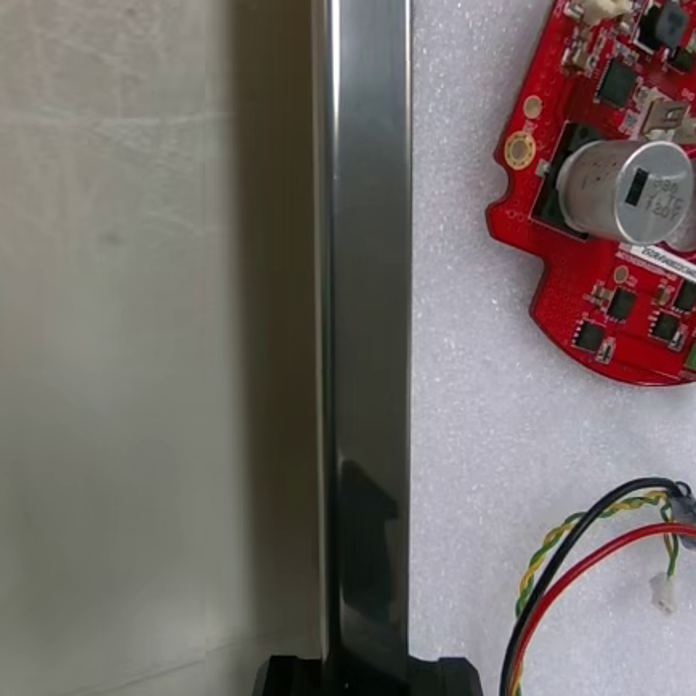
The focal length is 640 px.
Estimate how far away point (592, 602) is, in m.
0.17
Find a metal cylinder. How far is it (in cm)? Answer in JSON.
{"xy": [634, 193], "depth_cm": 13.0}
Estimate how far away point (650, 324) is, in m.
0.16
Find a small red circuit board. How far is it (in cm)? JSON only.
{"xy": [576, 281], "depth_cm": 14.8}
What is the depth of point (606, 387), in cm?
16.2
